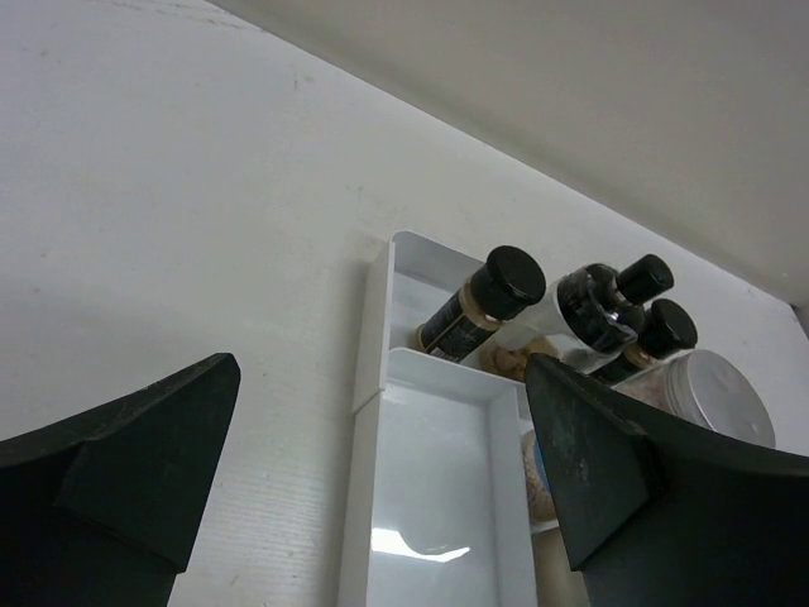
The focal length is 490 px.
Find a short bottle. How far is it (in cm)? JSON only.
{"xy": [507, 285], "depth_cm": 28.0}
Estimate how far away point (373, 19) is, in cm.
50.6
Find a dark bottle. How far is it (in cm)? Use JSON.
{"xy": [590, 315], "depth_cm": 30.5}
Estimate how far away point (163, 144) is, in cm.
35.7
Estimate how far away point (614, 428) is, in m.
0.09
